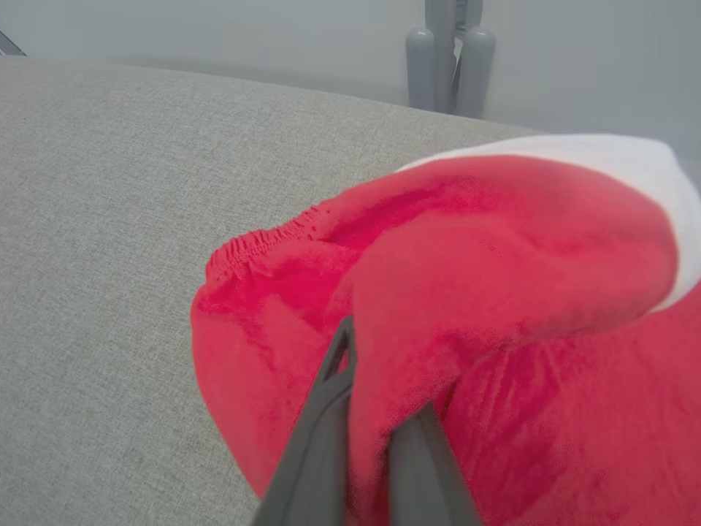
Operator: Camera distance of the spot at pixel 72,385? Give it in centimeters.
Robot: Its depth is about 20.1 cm.
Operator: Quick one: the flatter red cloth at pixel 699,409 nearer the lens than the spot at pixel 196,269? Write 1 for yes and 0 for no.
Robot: 1
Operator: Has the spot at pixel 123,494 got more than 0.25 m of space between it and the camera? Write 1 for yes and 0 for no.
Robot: 0
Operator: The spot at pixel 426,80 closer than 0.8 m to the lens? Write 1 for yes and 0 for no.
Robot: 1
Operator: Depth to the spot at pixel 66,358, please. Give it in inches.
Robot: It's roughly 8.2 in from the lens.
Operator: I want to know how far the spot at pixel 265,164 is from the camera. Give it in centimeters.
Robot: Depth: 25.8 cm.
